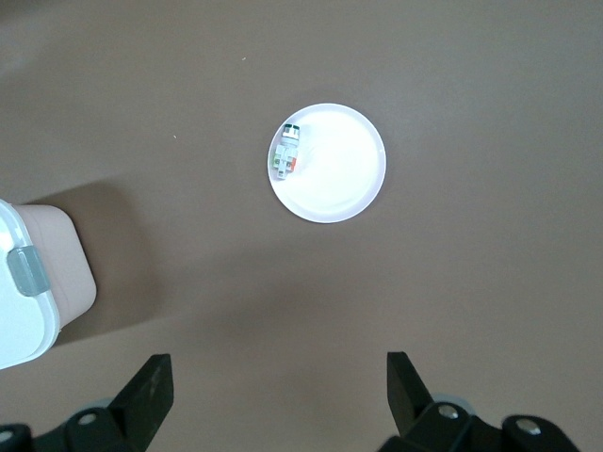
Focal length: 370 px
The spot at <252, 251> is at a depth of 24.2 inches.
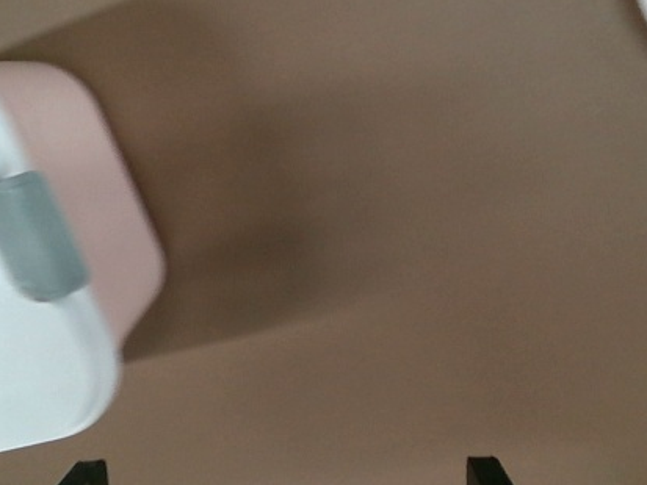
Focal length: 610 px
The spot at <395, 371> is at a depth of 18.7 inches.
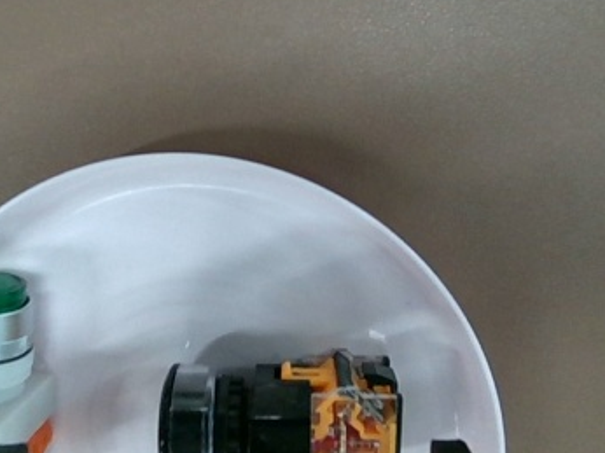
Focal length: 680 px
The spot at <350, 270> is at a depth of 8.0 inches.
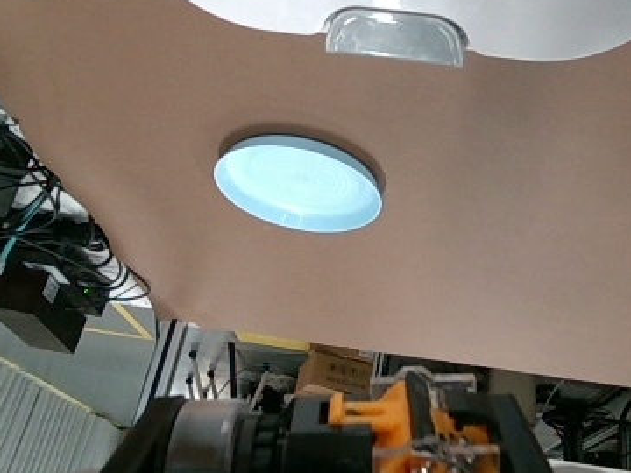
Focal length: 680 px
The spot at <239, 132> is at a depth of 27.2 inches.
